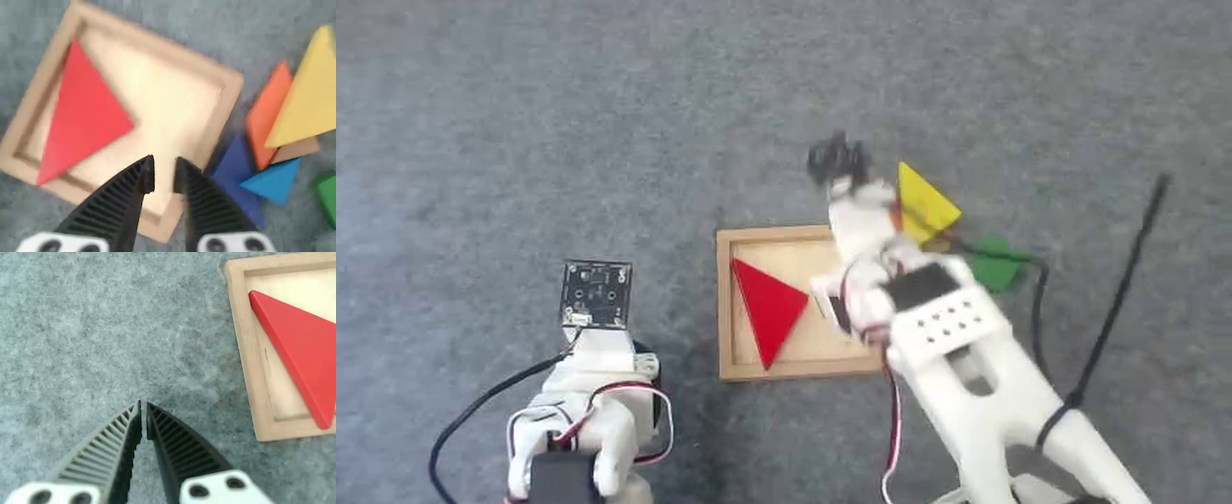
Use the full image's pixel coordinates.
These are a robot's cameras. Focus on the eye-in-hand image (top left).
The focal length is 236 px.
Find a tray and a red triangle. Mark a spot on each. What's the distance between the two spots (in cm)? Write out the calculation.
Tray: pixel (226, 102), depth ~ 15.8 cm
Red triangle: pixel (79, 115), depth ~ 15.8 cm
Difference in the image plane ~ 9.8 cm
Depth difference = 15.8 - 15.8 = 0.0 cm
Straight-line distance = sqrt(difference in the image plane**2 + depth difference**2) = sqrt(9.8**2 + 0.0**2) = 9.8 cm
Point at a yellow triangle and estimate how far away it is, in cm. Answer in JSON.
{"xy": [309, 100], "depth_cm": 15.1}
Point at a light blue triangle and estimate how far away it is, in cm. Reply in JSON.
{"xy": [270, 179], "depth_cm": 15.4}
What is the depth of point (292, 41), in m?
0.169
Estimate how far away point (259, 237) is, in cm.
7.5
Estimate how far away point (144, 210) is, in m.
0.161
